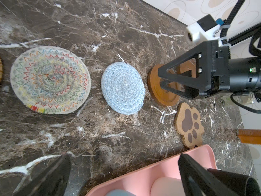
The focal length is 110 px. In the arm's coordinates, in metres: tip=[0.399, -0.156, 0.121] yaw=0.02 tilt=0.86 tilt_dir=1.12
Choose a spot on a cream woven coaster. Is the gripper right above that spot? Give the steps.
Cream woven coaster: at (50, 79)
Going straight down, the gripper lands at: (93, 147)
Error right in the picture ≈ -0.075 m
Error up in the picture ≈ 0.096 m
Picture right, in the arm's axes = (cos(yaw), sin(yaw)) = (cos(0.02), sin(0.02)) = (1.000, 0.020)
Picture up, in the arm's axes = (-sin(yaw), cos(yaw)) = (-0.020, 1.000)
Move = error right × picture right + error up × picture up = -0.075 × (1.000, 0.020) + 0.096 × (-0.020, 1.000) = (-0.077, 0.095) m
Goal = tip + move = (0.399, -0.156) + (-0.077, 0.095) = (0.322, -0.061) m
Distance to move = √((-0.077)² + 0.095²) = 0.122 m
Lined up (within 0.02 m)? 0.122 ≥ 0.02, so no
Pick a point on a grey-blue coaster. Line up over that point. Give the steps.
Grey-blue coaster: at (123, 88)
Going straight down, the gripper lands at: (93, 147)
Error right in the picture ≈ 0.052 m
Error up in the picture ≈ 0.105 m
Picture right, in the arm's axes = (cos(yaw), sin(yaw)) = (cos(0.02), sin(0.02)) = (1.000, 0.020)
Picture up, in the arm's axes = (-sin(yaw), cos(yaw)) = (-0.020, 1.000)
Move = error right × picture right + error up × picture up = 0.052 × (1.000, 0.020) + 0.105 × (-0.020, 1.000) = (0.050, 0.106) m
Goal = tip + move = (0.399, -0.156) + (0.050, 0.106) = (0.449, -0.050) m
Distance to move = √(0.050² + 0.106²) = 0.117 m
Lined up already (within 0.02 m)? 0.117 ≥ 0.02, so no
